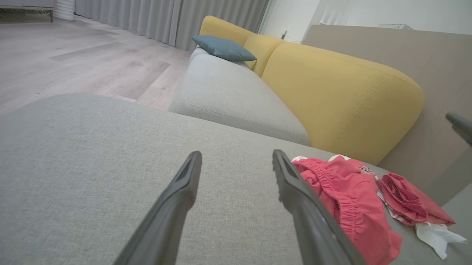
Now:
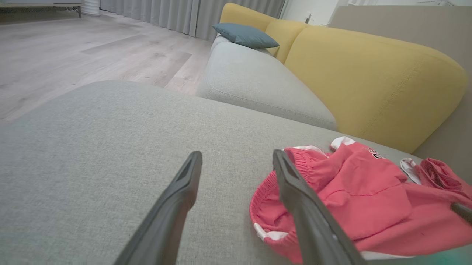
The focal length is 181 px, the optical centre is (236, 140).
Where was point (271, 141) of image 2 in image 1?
[239, 160]
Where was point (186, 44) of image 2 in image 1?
[165, 53]
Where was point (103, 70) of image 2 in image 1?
[73, 78]
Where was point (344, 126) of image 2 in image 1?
[315, 140]
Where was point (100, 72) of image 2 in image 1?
[68, 80]
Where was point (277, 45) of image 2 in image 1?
[254, 59]
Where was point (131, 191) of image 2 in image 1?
[77, 224]
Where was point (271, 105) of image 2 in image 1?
[245, 119]
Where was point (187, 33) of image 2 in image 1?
[166, 42]
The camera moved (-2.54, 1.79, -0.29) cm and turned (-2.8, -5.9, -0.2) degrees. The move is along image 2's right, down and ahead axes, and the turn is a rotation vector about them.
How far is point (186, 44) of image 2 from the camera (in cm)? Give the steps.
Match in image 1: (165, 53)
Lens distortion: small
Without the rotation = (165, 53) rotated by (2.8, 5.9, 0.2) degrees = (185, 45)
Shift in x = 185 - 186 = -1 px, too small to triangulate
Depth by eye: about 262.0 cm
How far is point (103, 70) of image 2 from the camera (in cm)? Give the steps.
Match in image 1: (73, 78)
Lens distortion: too large to triangulate
Depth by eye: about 118.4 cm
